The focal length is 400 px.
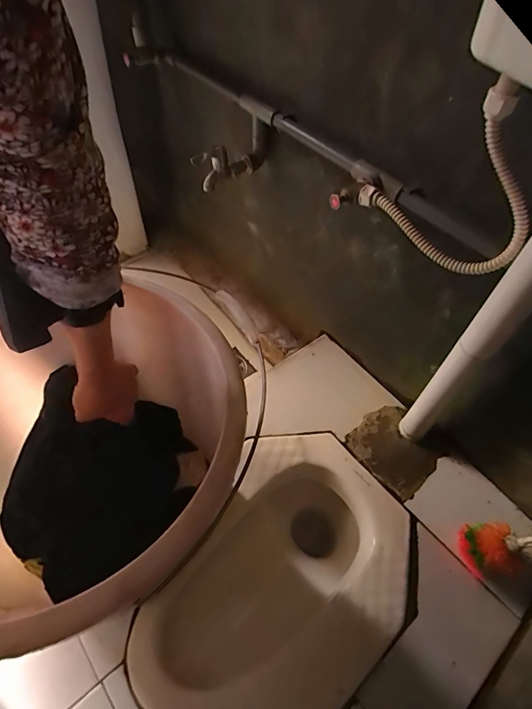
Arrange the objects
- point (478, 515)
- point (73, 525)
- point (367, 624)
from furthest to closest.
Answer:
1. point (478, 515)
2. point (367, 624)
3. point (73, 525)

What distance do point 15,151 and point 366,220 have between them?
53.7 cm

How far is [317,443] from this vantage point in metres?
0.730

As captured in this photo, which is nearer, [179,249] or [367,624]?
[367,624]

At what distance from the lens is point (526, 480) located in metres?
0.641

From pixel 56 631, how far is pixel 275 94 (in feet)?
2.448

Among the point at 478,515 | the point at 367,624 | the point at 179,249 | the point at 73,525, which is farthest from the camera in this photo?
the point at 179,249

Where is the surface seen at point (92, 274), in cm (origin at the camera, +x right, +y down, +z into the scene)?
(-14.5, -6.7, 33.4)

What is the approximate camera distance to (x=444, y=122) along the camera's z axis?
461 mm

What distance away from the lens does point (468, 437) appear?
0.707 m

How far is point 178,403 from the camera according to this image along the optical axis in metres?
0.602

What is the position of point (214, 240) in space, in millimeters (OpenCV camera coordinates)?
(-148, -331, 1144)

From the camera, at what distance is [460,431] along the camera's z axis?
0.714 meters

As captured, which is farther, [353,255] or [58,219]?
[353,255]

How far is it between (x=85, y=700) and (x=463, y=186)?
809 mm

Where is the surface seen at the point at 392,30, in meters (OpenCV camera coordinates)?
(0.150, -0.383, 0.465)

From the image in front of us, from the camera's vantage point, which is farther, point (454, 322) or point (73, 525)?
point (454, 322)

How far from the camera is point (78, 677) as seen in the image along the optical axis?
1.705ft

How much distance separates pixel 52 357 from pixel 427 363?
0.598m

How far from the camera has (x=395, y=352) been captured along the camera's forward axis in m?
0.760

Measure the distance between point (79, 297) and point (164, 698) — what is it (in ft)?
1.736

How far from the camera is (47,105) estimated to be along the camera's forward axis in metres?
0.230

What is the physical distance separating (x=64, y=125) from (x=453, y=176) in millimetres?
453
